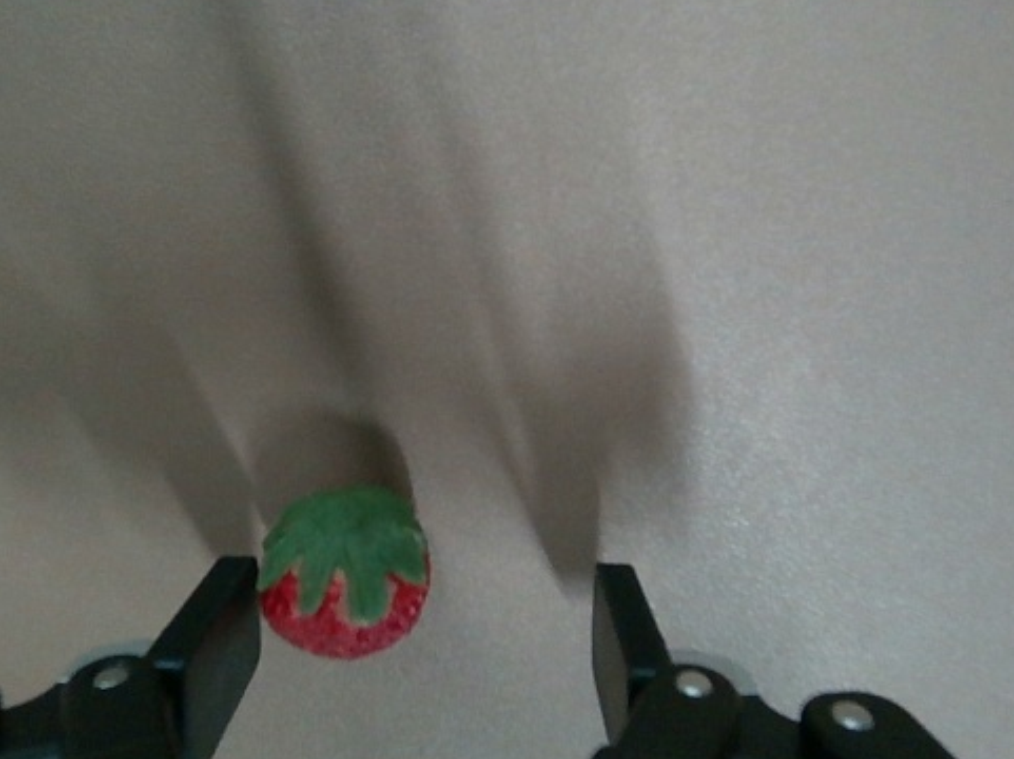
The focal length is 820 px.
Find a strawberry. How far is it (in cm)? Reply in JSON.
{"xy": [346, 551], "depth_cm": 13.7}
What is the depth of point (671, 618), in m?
0.159
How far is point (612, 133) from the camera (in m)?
0.141
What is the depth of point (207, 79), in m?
0.142
